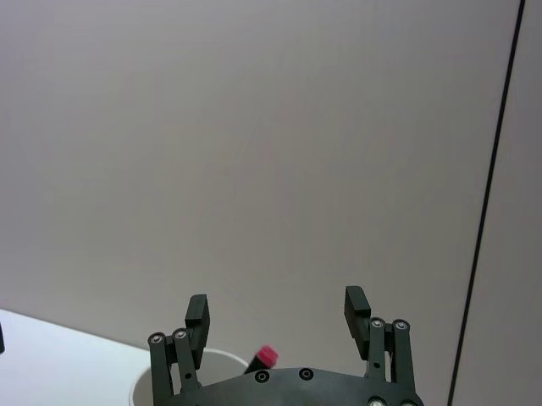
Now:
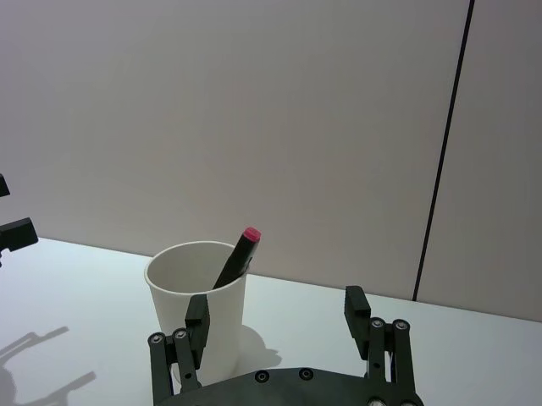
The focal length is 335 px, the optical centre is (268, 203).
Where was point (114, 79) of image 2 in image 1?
[130, 155]
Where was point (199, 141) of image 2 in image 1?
[210, 226]
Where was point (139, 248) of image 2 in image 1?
[128, 336]
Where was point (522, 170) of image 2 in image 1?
out of view
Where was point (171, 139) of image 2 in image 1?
[180, 221]
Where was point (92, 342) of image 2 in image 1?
out of view
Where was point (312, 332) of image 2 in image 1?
out of view
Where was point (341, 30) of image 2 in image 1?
[370, 129]
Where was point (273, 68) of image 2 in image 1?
[297, 159]
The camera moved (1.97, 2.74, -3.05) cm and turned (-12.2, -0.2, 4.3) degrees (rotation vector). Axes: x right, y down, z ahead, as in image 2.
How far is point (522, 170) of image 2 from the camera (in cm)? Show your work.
Match in image 1: out of view, so can't triangulate
Depth by eye ≈ 33.4 cm
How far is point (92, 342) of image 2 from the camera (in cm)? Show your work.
Match in image 1: out of view, so can't triangulate
Depth by eye ≈ 35.1 cm
